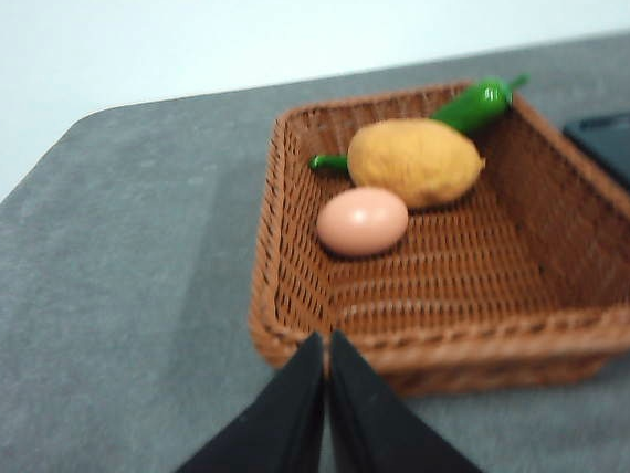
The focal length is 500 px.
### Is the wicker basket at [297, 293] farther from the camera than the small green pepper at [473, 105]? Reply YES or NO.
NO

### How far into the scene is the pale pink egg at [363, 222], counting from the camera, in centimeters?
30.7 centimeters

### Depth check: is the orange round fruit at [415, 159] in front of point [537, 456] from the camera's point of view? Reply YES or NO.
NO

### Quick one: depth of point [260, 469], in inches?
2.8 inches

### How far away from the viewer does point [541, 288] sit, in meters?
0.287 meters

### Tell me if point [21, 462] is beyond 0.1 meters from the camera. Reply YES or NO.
YES

